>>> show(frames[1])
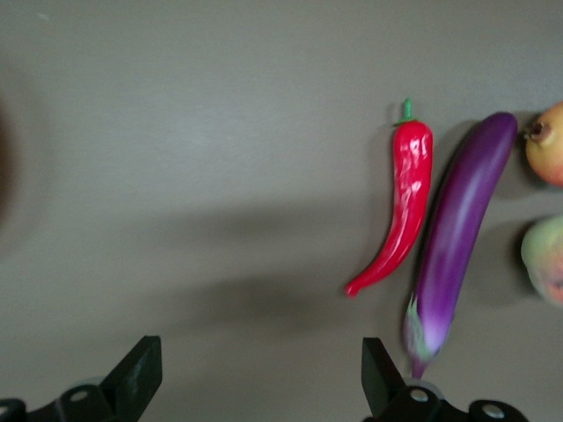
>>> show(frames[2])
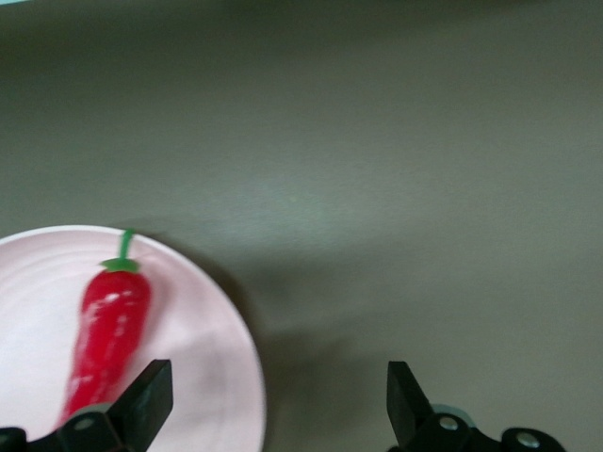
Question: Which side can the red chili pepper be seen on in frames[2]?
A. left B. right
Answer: A. left

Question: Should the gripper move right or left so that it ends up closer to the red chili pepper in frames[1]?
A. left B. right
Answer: B. right

